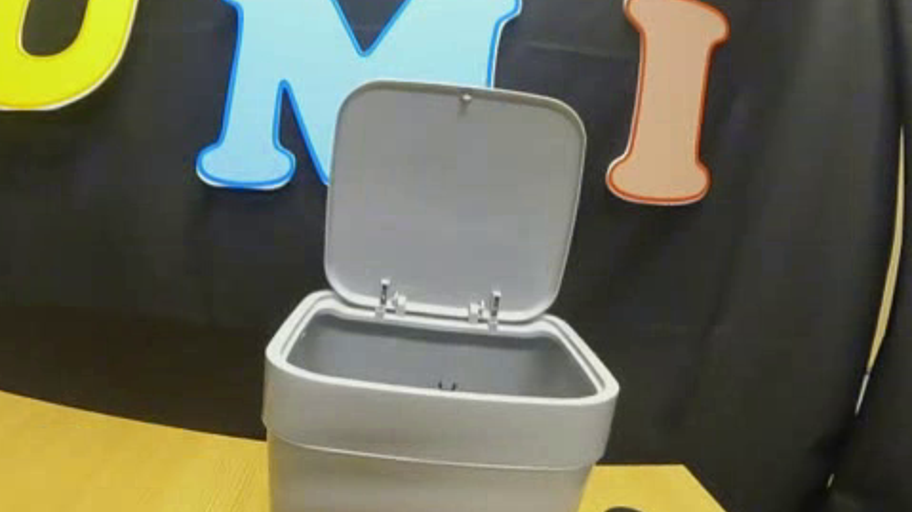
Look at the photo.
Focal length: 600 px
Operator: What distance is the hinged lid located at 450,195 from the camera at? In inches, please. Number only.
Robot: 17.2
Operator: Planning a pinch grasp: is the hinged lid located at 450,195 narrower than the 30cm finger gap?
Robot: Yep
